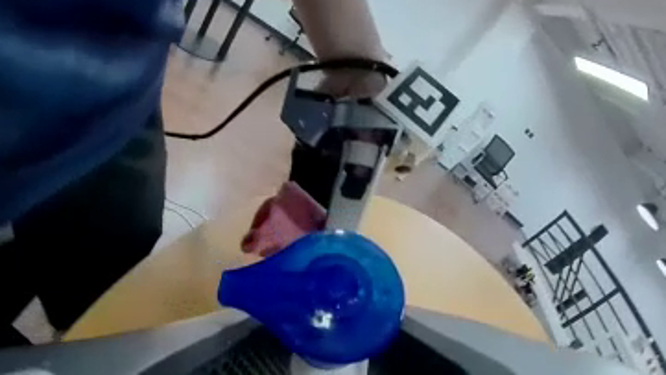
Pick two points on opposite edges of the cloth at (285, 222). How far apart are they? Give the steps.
Physical size ≈ 7.0 cm
Opposite edges: (253, 255), (311, 196)
Size in pixels = √((311 - 253)² + (255 - 196)²) = 83 px
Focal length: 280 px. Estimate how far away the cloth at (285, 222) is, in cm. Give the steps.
Depth = focal length × physical size / size in pixels = 280 × 7.0 / 83 = 23.6 cm
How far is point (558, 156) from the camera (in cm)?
399.0
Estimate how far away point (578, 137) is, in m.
3.790
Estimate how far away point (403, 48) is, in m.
3.696
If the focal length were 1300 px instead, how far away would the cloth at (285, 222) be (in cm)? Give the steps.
Depth = focal length × physical size / size in pixels = 1300 × 7.0 / 83 = 109.6 cm
